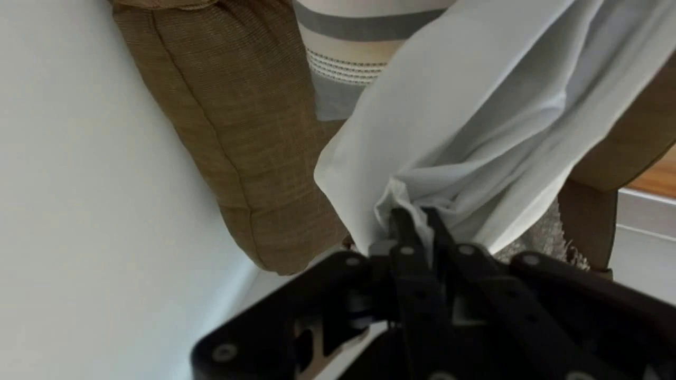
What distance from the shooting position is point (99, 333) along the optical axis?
0.68 m

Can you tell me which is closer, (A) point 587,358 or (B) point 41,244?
(A) point 587,358

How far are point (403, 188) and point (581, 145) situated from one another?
0.07 meters

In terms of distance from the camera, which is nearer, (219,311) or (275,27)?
(275,27)

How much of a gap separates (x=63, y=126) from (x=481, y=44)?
1.971ft

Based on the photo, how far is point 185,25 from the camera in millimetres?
501

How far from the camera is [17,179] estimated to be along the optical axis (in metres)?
0.51

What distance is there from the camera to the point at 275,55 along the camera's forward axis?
556mm

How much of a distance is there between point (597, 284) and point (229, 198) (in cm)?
70.9

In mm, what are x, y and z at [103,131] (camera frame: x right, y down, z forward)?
(-369, -94, 604)

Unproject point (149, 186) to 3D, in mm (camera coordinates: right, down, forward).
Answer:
(-349, -9, 708)

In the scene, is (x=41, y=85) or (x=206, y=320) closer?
(x=41, y=85)

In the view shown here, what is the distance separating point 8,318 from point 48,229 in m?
0.13

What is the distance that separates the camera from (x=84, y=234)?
615mm

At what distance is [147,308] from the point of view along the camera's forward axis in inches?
30.47

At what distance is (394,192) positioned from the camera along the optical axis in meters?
0.17

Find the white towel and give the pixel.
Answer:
(438, 116)

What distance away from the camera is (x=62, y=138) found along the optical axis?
1.810 ft
